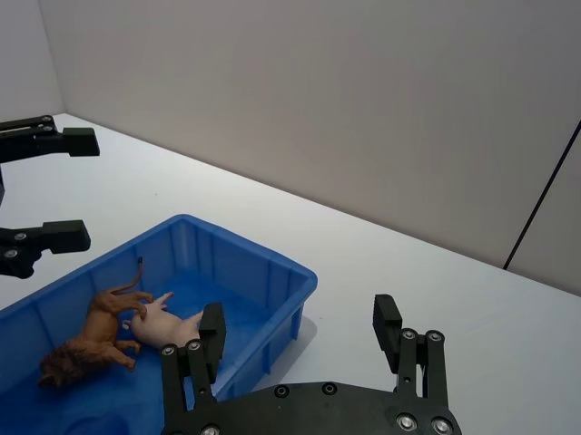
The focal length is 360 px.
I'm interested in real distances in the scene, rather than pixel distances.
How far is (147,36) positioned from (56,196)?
0.32 meters

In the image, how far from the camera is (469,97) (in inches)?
16.30

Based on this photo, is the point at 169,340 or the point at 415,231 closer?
the point at 169,340

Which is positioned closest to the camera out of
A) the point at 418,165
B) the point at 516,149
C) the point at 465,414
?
the point at 465,414

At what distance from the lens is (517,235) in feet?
1.48

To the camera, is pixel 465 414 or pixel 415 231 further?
pixel 415 231

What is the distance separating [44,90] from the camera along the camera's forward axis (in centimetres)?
79.8

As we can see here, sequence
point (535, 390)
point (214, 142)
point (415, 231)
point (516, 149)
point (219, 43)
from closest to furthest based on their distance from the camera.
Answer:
point (535, 390) → point (516, 149) → point (415, 231) → point (219, 43) → point (214, 142)

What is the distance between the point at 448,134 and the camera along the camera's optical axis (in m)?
0.44

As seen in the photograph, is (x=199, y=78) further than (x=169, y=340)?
Yes

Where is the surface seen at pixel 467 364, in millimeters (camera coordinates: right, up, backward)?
(171, -140, -337)

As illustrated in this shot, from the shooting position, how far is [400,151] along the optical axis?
19.03 inches

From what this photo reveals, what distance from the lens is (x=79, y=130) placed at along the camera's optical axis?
0.745ft

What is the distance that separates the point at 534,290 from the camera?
1.438 ft

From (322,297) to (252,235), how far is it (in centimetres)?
14.3

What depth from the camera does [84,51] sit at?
0.73 meters

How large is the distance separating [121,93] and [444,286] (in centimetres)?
69.5

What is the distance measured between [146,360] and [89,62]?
0.68 meters

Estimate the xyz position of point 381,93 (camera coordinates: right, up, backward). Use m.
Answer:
(0.121, 0.162, -0.464)

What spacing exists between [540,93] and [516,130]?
43 millimetres

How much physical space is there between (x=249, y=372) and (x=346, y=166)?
1.134ft

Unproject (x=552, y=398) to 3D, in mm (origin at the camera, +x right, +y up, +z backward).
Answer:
(233, -160, -314)

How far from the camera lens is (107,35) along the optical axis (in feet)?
2.21
